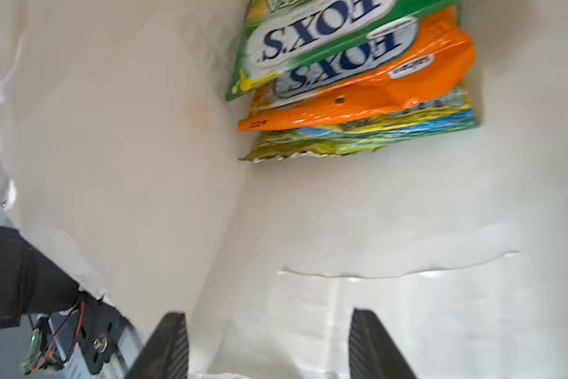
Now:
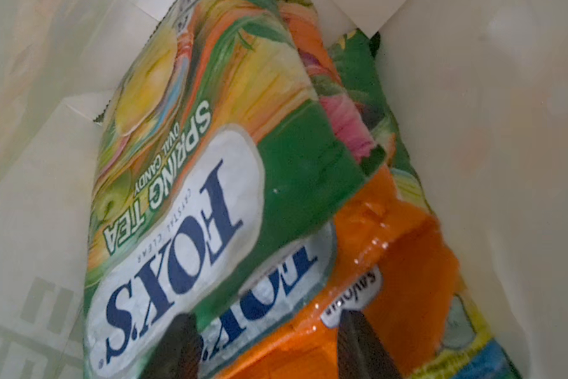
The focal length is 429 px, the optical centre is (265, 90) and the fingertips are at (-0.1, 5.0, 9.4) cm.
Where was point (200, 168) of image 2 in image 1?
out of view
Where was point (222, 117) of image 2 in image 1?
out of view
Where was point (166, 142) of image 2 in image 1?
out of view
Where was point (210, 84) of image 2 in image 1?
out of view
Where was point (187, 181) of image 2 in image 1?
out of view
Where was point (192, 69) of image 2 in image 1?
out of view
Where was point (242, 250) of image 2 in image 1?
[374, 18]
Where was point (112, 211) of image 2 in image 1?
out of view
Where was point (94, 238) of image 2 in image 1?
[257, 2]
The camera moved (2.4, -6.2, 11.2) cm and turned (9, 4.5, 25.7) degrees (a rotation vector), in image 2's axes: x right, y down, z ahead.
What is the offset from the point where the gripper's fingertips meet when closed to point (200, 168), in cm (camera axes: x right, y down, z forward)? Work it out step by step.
Match in image 1: out of view, so can't triangulate
Estimated depth ≈ 13.7 cm
Right of the camera ≈ -2.1 cm
Down from the camera ≈ 2.3 cm
Offset = (right, down, depth) − fingertips = (-2.1, 2.3, 13.7) − (-0.1, 5.0, 9.4) = (-2.0, -2.7, 4.3) cm
Would the fingertips close on that exact spot? no
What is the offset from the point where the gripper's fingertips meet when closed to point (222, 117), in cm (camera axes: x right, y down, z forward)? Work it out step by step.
Match in image 1: out of view, so can't triangulate
Estimated depth ≈ 13.7 cm
Right of the camera = (x − centre x) × depth ÷ focal length = (222 − 265) × 13.7 ÷ 429 = -1.4 cm
Down from the camera = (y − centre y) × depth ÷ focal length = (117 − 90) × 13.7 ÷ 429 = 0.9 cm
Offset = (right, down, depth) − fingertips = (-1.4, 0.9, 13.7) − (-0.1, 5.0, 9.4) = (-1.3, -4.1, 4.3) cm
Would the fingertips close on that exact spot? no
